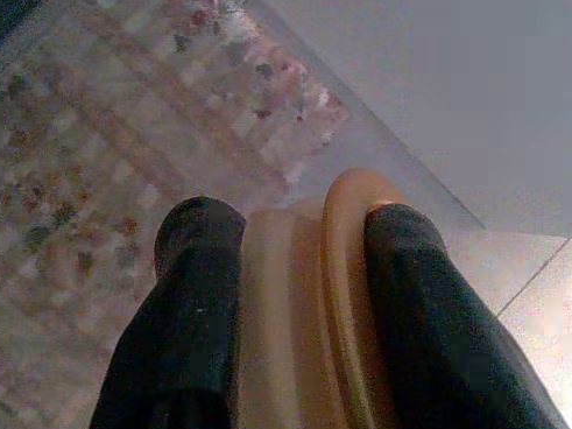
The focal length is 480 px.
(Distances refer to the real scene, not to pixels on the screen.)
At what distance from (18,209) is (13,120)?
4.75 inches

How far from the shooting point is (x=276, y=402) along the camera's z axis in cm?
6.5

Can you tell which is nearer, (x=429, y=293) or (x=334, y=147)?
(x=429, y=293)

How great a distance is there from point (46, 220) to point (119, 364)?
0.642 metres

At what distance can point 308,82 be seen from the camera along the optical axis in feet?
2.150

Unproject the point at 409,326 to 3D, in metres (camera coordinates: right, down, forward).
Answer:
(0.016, 0.015, 0.062)

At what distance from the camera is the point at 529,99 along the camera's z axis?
387 millimetres

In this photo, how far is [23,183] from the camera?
620 mm

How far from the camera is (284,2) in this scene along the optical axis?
594 millimetres

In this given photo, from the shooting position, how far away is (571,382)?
2.402 feet

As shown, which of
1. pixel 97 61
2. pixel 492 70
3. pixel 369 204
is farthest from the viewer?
pixel 97 61

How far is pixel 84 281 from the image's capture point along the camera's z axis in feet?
2.081

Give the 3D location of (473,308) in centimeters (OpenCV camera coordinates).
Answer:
(2.5, 1.2, 6.3)

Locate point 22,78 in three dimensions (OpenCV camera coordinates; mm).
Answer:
(-358, -185, 615)

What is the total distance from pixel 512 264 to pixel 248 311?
2.386 feet

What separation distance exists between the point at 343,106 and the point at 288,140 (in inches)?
3.61

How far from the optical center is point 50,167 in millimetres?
623

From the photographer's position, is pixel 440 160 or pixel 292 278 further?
pixel 440 160

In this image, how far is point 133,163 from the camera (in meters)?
0.635

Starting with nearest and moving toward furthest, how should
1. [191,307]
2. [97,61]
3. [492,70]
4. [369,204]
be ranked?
1. [191,307]
2. [369,204]
3. [492,70]
4. [97,61]

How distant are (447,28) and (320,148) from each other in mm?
294
